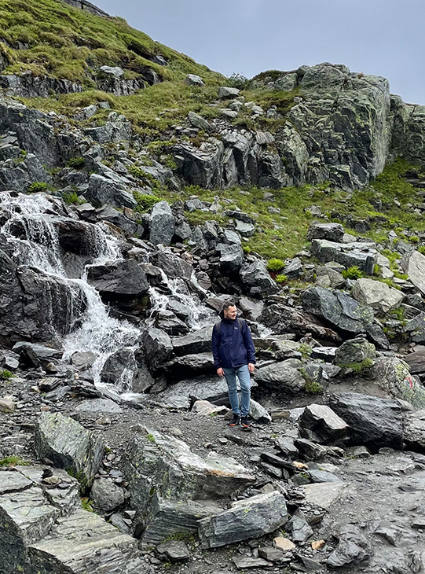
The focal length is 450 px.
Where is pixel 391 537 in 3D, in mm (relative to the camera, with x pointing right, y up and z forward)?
(2622, -3666, 6507)

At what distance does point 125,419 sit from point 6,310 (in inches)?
312

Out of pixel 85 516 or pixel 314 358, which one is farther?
pixel 314 358

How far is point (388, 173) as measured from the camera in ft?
136

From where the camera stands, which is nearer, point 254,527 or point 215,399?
point 254,527

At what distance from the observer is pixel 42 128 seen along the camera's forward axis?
29991 millimetres

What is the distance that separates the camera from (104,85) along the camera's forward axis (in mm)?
46710

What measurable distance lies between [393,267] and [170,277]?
12.7 m

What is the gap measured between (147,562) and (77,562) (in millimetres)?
1271

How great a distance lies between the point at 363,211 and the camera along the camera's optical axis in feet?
115

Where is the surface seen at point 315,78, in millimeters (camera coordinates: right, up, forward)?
(9737, 19752, 45082)

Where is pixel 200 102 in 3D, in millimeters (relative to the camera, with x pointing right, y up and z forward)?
(-1174, 17478, 44572)

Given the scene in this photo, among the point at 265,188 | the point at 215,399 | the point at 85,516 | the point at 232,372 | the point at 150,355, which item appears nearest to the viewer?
the point at 85,516

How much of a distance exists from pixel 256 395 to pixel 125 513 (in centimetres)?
679

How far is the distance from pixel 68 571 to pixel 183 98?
46.1 m

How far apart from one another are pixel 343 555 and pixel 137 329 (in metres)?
13.2

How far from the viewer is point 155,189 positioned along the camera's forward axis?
3077cm

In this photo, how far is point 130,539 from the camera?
6144 millimetres

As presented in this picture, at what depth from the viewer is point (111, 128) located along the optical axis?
33.8 metres

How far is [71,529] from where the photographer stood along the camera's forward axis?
610 cm

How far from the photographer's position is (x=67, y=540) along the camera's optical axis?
5793mm

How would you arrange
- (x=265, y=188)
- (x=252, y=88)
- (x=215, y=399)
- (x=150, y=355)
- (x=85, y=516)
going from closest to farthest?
(x=85, y=516), (x=215, y=399), (x=150, y=355), (x=265, y=188), (x=252, y=88)

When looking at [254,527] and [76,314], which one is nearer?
[254,527]
